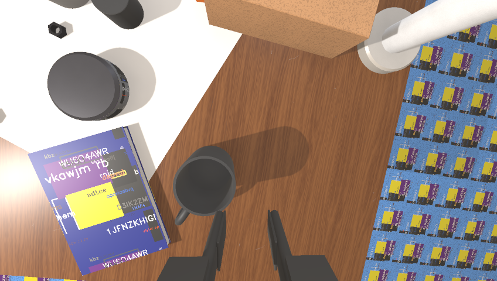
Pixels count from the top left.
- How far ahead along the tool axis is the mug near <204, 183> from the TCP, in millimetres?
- Around 194 millimetres forward.
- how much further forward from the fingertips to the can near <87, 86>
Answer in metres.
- Approx. 0.154 metres.
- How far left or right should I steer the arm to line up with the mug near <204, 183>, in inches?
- Best guess: 2.5 inches left.
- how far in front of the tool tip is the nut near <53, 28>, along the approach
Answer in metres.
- 0.183 metres more.
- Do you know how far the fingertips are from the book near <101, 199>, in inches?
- 10.8 inches, roughly.
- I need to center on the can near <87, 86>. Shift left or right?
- My answer: left.
